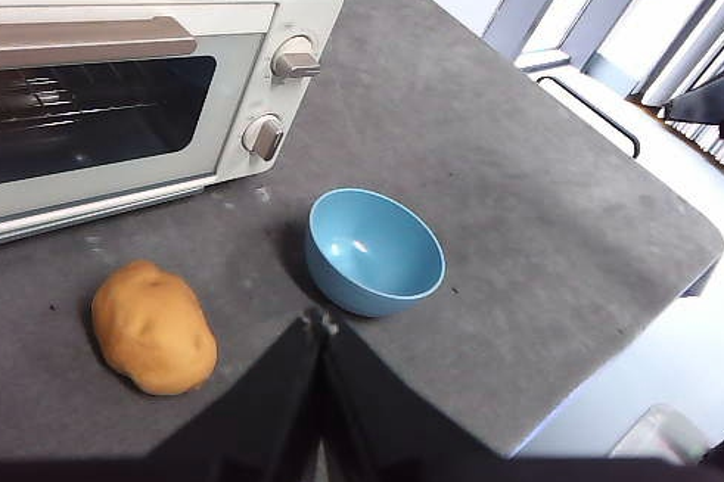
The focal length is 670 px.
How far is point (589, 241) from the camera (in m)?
0.767
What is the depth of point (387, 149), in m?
0.751
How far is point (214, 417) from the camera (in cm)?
8.7
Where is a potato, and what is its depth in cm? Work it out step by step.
Location: (149, 322)
Edge pixels: (123, 267), (179, 392)
Size in pixels = sqrt((179 - 123)**2 + (392 - 267)**2) = 137 px
Real size ~ 8.6 cm
Depth = focal length * real size / size in pixels = 670 * 8.6 / 137 = 42.1 cm
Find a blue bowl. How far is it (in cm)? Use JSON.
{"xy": [375, 258], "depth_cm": 58.9}
